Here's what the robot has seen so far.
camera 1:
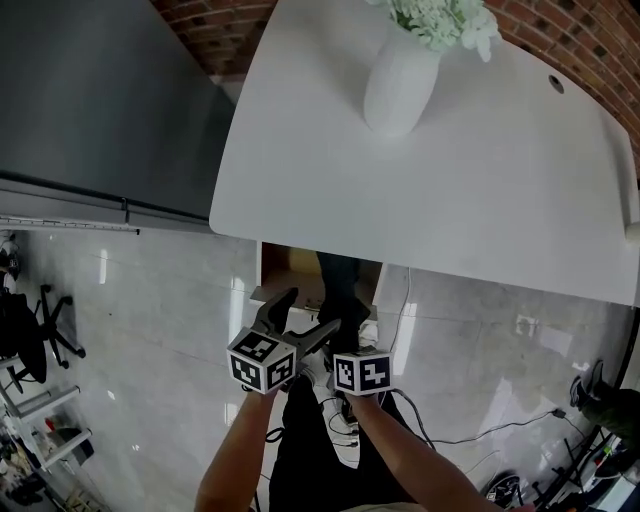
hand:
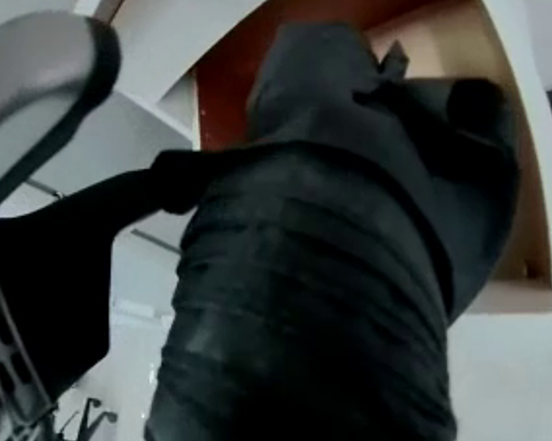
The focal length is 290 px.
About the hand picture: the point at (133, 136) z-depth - 24 inches
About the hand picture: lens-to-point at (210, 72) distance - 14 inches
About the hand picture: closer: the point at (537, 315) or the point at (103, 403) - the point at (537, 315)
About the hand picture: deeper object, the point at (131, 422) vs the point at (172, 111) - the point at (131, 422)
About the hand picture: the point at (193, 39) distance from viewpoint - 9 inches
